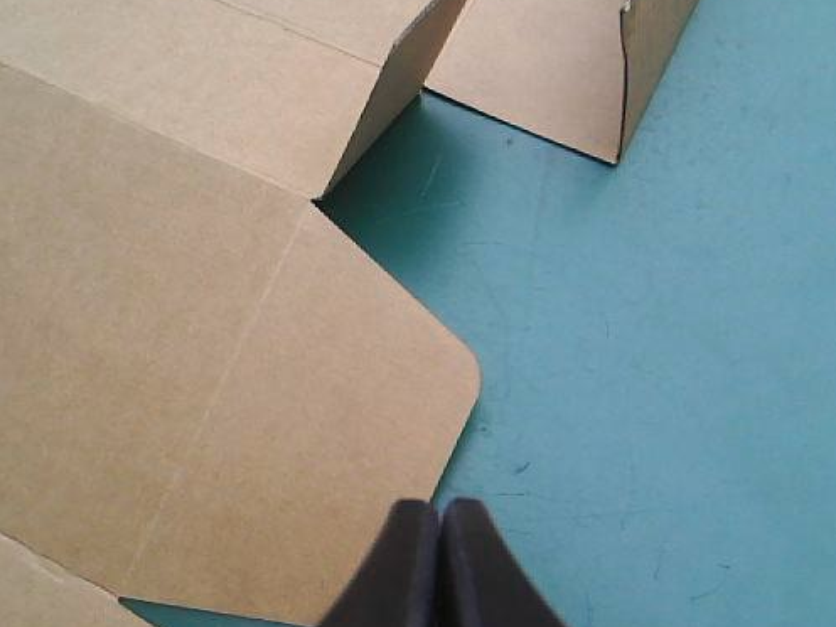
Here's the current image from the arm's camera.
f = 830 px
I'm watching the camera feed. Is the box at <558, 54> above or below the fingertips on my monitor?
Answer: In the image, the box at <558, 54> is above the fingertips.
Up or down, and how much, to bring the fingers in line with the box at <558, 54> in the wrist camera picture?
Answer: Moving 5.9 cm up aligns it.
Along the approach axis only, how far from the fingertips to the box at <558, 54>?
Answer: Close to 33.0 cm.
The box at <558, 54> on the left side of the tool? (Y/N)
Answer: N
